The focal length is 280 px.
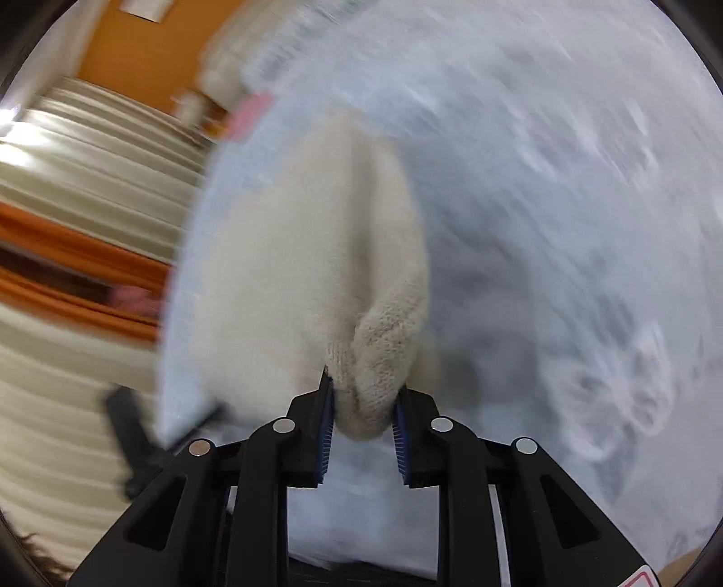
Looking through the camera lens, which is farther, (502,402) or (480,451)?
(502,402)

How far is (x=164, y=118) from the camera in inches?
57.11

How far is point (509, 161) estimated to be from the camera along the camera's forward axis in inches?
5.88

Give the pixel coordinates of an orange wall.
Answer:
[149, 49]

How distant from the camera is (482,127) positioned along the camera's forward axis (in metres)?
0.168

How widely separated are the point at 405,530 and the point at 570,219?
7.97 inches

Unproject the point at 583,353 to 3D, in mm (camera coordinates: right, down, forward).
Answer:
(104, 23, 101)

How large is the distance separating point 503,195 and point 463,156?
5.0cm

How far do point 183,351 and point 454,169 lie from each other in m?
0.575

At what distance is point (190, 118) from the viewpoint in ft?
4.645

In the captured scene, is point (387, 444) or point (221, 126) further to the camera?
point (221, 126)

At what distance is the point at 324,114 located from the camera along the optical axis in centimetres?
36.7

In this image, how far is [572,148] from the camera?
0.119 m

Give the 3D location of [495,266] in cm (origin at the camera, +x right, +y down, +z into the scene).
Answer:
(7.4, -2.2, 14.3)

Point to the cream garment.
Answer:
[307,252]

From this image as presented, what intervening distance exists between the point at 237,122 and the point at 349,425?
1099mm

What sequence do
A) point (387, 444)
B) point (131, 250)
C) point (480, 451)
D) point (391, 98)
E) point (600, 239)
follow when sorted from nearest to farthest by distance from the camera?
point (480, 451)
point (600, 239)
point (387, 444)
point (391, 98)
point (131, 250)

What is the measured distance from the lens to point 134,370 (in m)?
1.036

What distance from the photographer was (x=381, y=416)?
0.326 feet
